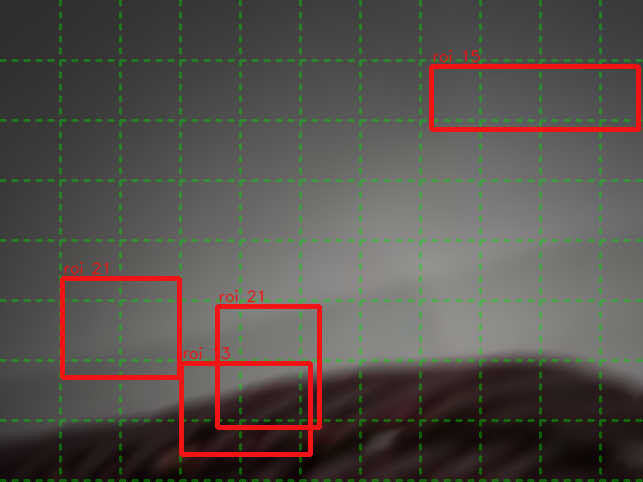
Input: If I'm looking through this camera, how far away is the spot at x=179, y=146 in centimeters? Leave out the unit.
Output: 31.0
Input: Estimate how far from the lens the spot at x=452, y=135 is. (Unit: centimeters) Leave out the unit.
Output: 29.6
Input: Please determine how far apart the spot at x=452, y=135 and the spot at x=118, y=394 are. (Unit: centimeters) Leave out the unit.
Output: 9.5
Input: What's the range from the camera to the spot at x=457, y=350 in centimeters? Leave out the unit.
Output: 28.3
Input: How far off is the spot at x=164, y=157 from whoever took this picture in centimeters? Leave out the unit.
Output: 31.1
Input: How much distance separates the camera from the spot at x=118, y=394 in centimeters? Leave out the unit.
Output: 30.0
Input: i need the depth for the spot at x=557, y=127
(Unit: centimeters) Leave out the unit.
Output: 29.1
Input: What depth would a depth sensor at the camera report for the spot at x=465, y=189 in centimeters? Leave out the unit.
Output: 29.2
